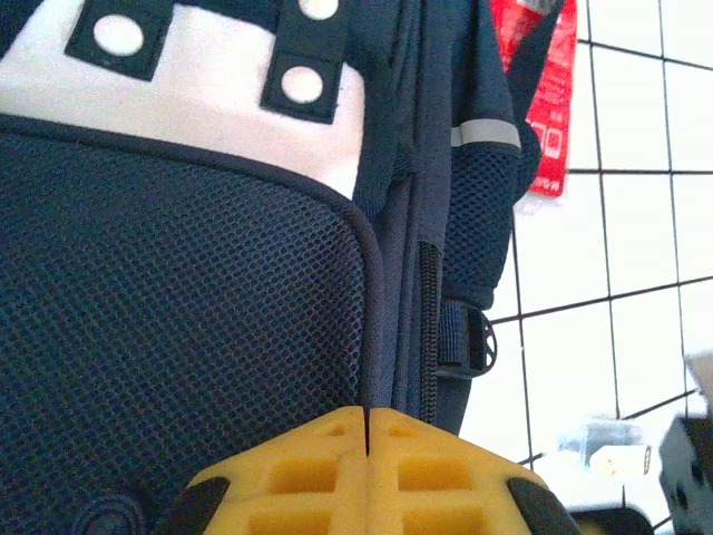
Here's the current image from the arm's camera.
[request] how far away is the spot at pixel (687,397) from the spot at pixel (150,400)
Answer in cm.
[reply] Best guess: 46.9 centimetres.
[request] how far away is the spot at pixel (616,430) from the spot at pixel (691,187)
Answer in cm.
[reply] Best guess: 23.9 centimetres.
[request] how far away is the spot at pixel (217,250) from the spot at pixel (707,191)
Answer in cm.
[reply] Best guess: 49.0 centimetres.
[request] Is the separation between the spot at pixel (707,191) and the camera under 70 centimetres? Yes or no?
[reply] yes
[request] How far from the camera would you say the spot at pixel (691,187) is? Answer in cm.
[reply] Depth: 40.3 centimetres.
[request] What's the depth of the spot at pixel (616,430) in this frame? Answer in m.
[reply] 0.330 metres, roughly.
